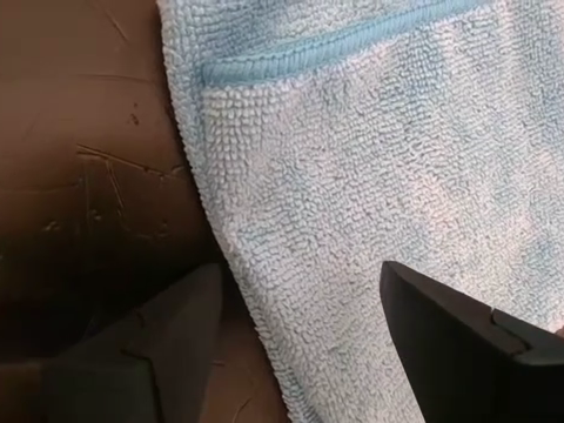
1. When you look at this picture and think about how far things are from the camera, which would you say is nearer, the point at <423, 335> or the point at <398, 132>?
Between the point at <423, 335> and the point at <398, 132>, the one closer to the camera is the point at <423, 335>.
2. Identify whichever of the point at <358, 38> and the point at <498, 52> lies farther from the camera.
Comparing the point at <498, 52> and the point at <358, 38>, the more distant object is the point at <498, 52>.
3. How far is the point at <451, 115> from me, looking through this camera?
The point at <451, 115> lies at roughly 136 mm from the camera.
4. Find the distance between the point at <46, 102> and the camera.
The distance from the camera to the point at <46, 102> is 83 mm.
